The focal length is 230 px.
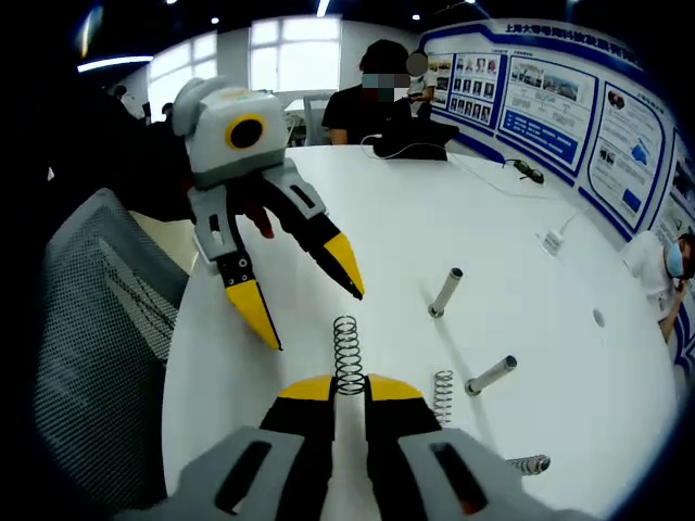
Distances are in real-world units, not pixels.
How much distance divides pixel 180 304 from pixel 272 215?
18.6 cm

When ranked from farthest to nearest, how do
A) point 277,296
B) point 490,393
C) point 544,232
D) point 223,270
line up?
point 544,232
point 277,296
point 490,393
point 223,270

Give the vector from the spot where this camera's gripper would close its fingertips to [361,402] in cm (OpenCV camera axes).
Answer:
(0.3, 4.1, 2.8)

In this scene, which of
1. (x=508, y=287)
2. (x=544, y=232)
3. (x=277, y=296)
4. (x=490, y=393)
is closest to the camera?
(x=490, y=393)

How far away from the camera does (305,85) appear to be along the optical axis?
3224mm

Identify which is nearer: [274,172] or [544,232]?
[274,172]

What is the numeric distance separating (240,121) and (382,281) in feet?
0.655

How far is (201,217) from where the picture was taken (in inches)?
5.17

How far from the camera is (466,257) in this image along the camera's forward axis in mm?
280

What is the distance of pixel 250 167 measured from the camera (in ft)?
0.488

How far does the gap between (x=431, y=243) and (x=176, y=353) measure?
0.329m

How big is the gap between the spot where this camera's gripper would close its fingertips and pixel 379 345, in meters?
0.068

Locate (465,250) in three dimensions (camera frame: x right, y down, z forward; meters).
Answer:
(0.160, -0.025, 0.292)

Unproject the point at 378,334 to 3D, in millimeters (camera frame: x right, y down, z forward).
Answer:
(24, 60, 198)

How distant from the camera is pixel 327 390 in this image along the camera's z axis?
0.085 meters

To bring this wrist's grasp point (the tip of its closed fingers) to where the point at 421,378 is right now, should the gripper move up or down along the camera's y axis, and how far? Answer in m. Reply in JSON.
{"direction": "down", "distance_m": 0.030}

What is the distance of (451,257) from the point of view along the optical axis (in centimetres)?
27.8

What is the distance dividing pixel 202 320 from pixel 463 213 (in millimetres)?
422

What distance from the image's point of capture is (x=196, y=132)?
99 mm

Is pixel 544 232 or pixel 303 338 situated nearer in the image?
pixel 303 338

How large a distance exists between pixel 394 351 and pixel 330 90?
4719 millimetres

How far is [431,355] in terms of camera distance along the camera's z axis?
0.602 feet

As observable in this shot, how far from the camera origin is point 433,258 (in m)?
0.275

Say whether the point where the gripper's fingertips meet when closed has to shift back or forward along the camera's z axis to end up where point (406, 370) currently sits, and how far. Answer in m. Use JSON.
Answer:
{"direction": "forward", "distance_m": 0.048}

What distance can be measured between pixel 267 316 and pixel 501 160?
2969mm

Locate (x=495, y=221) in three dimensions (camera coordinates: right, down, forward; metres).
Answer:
(0.270, -0.087, 0.361)

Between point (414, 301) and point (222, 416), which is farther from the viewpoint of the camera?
point (414, 301)
